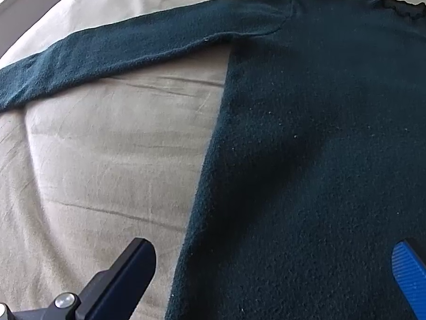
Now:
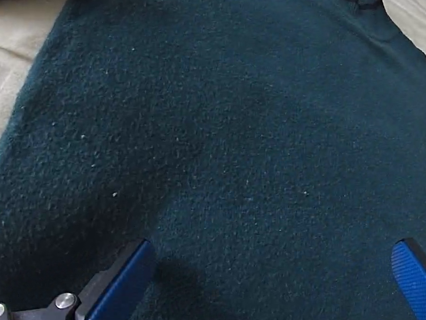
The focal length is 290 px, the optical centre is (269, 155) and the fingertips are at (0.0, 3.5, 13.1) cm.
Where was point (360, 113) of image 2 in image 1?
out of view
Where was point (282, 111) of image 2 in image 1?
[380, 91]
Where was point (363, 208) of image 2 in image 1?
out of view
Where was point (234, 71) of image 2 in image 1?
[345, 75]
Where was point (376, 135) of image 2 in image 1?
out of view
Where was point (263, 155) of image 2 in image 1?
[374, 113]
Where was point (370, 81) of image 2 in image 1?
out of view
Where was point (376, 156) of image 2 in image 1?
out of view
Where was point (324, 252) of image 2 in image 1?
out of view
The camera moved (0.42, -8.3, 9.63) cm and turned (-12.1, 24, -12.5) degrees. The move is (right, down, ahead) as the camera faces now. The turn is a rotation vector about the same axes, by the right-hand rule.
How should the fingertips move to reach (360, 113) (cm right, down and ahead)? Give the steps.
Match in image 1: out of view, so can't triangulate
Depth ≈ 22.5 cm
Right of the camera ≈ 7.3 cm
Down from the camera ≈ -3.3 cm
Offset = (right, down, depth) - fingertips = (7.3, -3.3, 22.5) - (0.0, 3.5, 13.1) = (7.3, -6.8, 9.4) cm
Is that point where the fingertips would close? no
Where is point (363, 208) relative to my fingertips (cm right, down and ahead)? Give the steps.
Match in image 1: out of view, so can't triangulate
Depth ≈ 19.1 cm
Right of the camera ≈ 6.5 cm
Down from the camera ≈ 3.7 cm
Offset = (right, down, depth) - fingertips = (6.5, 3.7, 19.1) - (0.0, 3.5, 13.1) = (6.5, 0.2, 6.0) cm
Is that point where the fingertips would close? no
